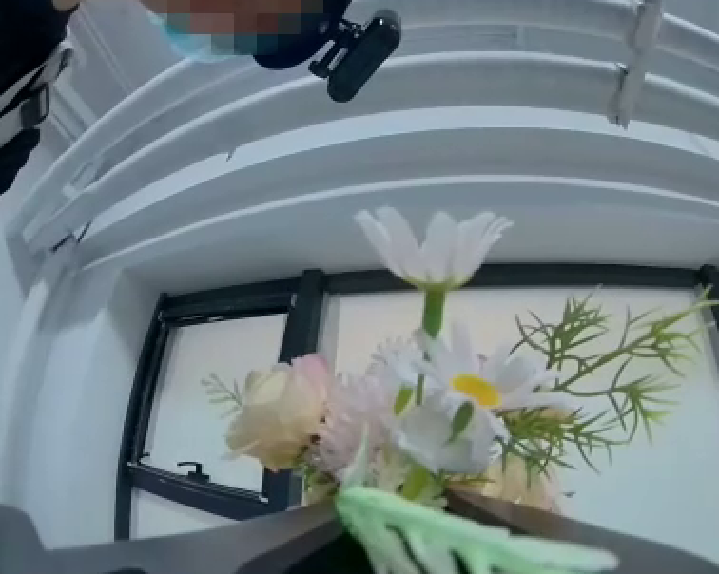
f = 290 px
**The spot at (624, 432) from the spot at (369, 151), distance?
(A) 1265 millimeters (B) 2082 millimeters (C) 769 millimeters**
A

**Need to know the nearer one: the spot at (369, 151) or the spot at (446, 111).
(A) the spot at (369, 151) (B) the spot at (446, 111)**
B

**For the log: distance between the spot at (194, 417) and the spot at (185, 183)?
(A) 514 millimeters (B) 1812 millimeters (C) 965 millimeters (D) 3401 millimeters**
C

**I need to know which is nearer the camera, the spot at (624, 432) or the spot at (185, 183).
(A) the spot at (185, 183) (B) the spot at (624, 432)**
B

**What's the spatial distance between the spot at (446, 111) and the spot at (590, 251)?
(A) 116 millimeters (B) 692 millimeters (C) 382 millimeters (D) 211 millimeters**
B

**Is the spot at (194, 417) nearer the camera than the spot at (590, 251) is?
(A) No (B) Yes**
A

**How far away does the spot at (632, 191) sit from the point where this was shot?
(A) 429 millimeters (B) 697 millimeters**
B

